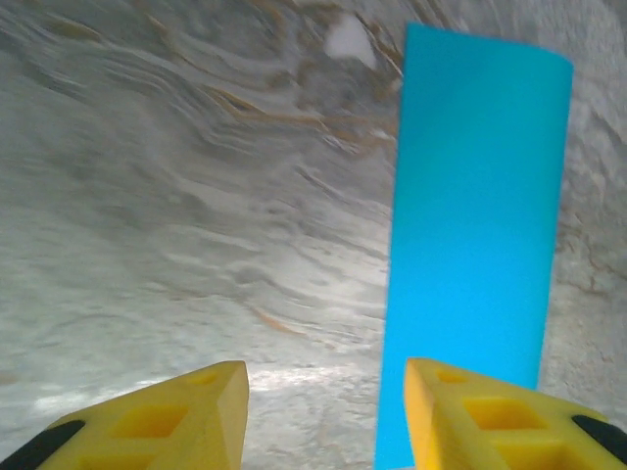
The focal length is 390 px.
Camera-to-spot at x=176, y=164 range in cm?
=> 12.9 cm
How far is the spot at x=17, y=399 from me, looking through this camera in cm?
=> 11.9 cm
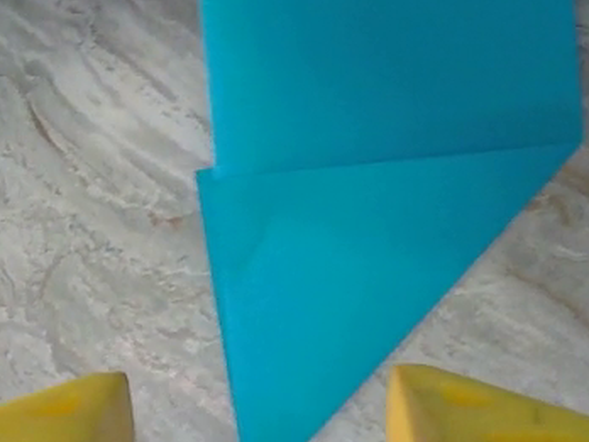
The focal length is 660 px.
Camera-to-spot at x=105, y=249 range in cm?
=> 22.0 cm
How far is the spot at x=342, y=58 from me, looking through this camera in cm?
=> 17.6 cm
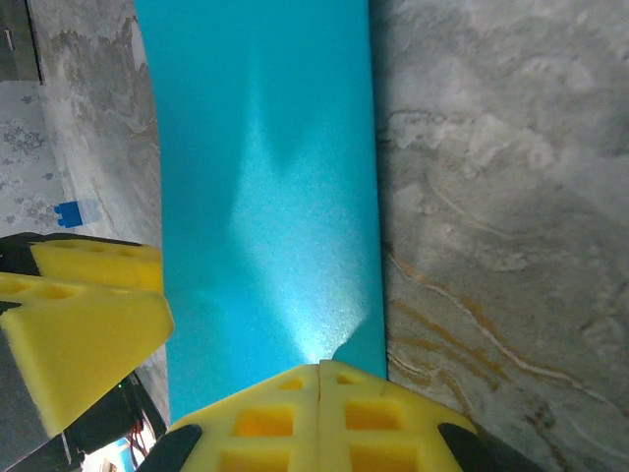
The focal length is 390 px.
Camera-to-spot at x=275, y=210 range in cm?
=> 9.3 cm
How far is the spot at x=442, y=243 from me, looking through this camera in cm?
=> 6.0 cm
